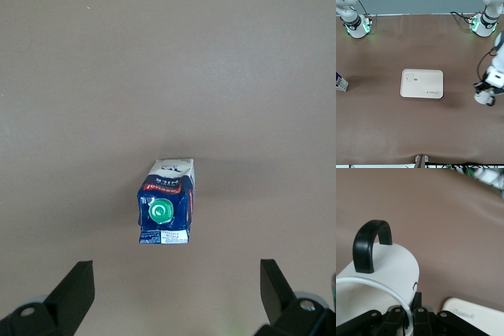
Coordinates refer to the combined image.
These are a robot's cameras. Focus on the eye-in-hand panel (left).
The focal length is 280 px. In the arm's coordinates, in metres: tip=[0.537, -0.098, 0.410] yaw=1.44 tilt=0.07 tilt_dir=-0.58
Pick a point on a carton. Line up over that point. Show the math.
Carton: at (167, 205)
Spot straight below the gripper: (194, 154)
Gap right in the image ≈ -0.031 m
Gap up in the image ≈ -0.037 m
Image right, in the arm's axes = (cos(yaw), sin(yaw)) = (cos(1.44), sin(1.44)) = (0.130, 0.991)
Image up, in the arm's axes = (-sin(yaw), cos(yaw)) = (-0.991, 0.130)
Move = gap right × image right + gap up × image up = -0.031 × (0.130, 0.991) + (-0.037) × (-0.991, 0.130) = (0.033, -0.036) m
New position = tip + move = (0.537, -0.098) + (0.033, -0.036) = (0.570, -0.134) m
Distance to move = √(0.033² + (-0.036)²) = 0.049 m
Lined up before the move (within 0.02 m)? 0.049 ≥ 0.02, so no
